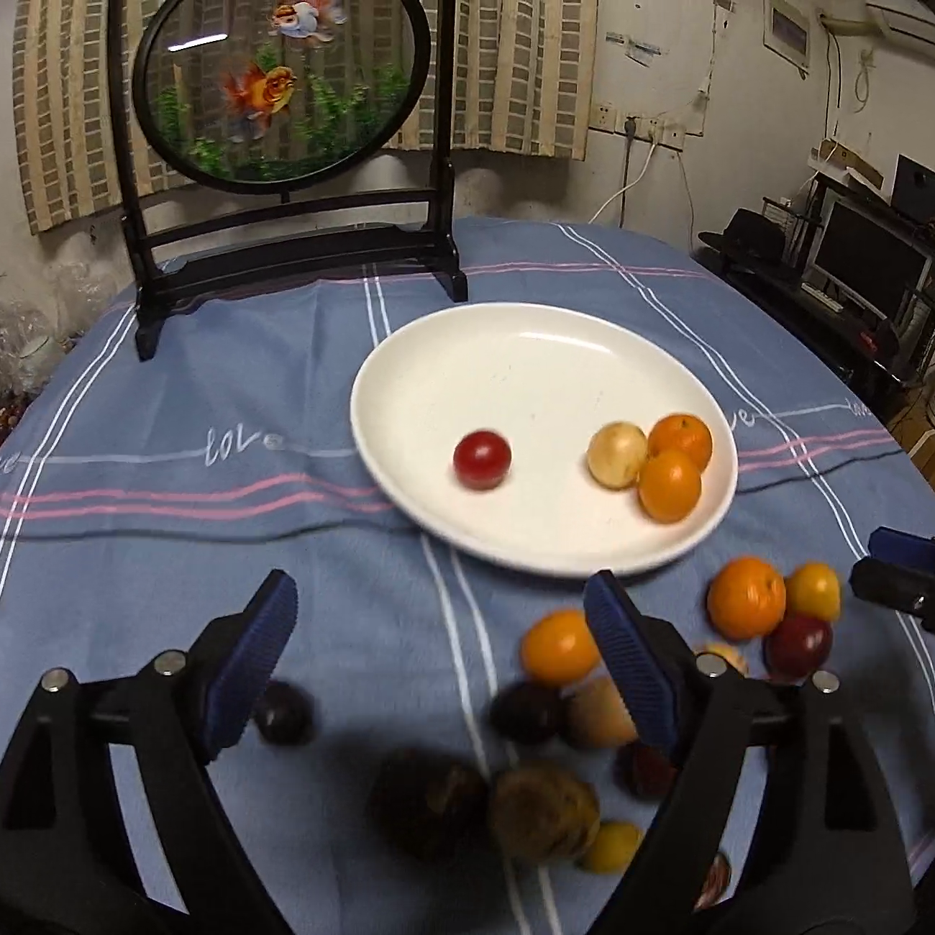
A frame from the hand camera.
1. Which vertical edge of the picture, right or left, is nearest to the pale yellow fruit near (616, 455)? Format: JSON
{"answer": "right"}
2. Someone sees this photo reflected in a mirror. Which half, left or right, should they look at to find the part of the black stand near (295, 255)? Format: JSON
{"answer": "right"}
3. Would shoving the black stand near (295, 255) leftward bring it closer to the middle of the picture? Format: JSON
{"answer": "no"}
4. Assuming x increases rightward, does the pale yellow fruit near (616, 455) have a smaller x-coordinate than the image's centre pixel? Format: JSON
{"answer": "no"}
